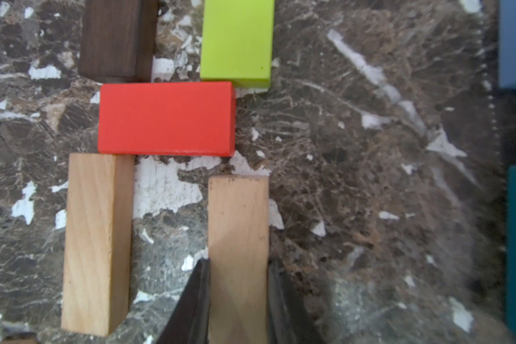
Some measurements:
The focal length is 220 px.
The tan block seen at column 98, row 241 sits 6.4 centimeters from the gripper's fingertips.
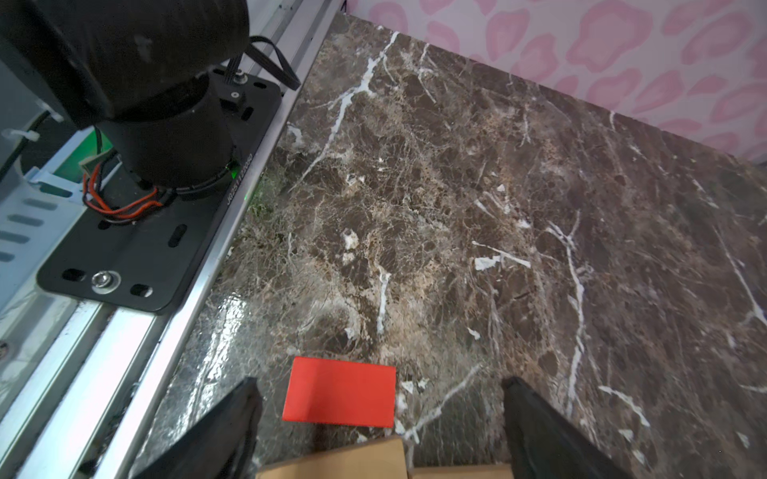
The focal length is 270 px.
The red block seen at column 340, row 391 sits 6.7 centimeters from the gripper's fingertips.
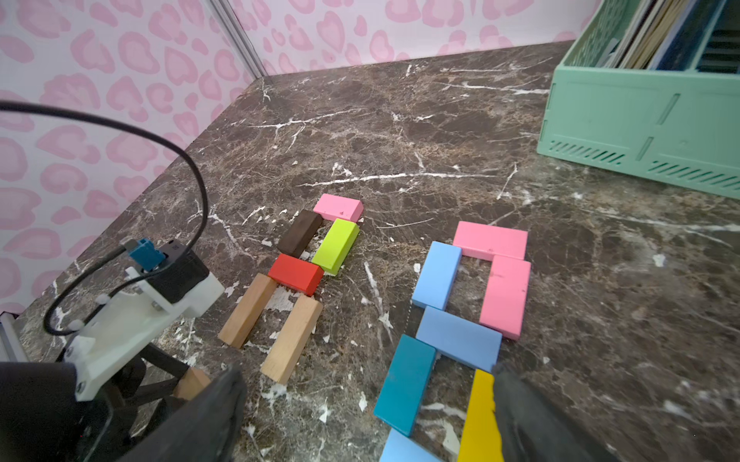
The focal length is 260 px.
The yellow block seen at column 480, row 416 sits 12.9 centimeters from the gripper's fingertips.
